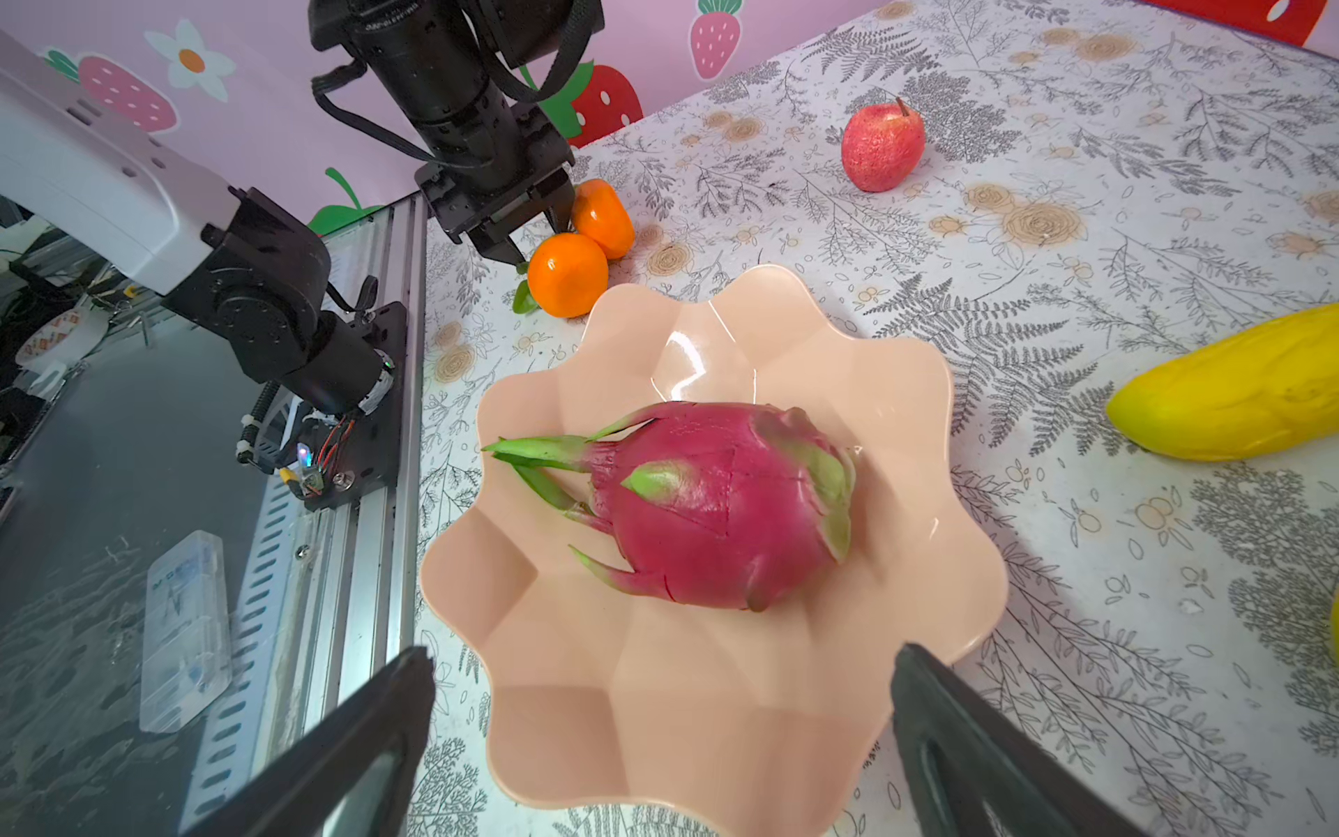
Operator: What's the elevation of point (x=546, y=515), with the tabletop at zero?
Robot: 3.0 cm
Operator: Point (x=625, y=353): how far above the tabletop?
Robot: 4.2 cm
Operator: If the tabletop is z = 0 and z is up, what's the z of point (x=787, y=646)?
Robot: 2.1 cm
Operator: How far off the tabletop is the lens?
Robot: 25.2 cm
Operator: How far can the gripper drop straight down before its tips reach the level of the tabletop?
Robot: 15.0 cm
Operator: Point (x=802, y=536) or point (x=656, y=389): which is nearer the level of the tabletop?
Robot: point (x=656, y=389)
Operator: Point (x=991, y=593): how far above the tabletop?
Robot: 6.7 cm
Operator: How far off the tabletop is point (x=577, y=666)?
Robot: 2.9 cm
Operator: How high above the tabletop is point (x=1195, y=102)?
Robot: 0.0 cm
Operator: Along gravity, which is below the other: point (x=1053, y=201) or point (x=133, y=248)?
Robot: point (x=1053, y=201)
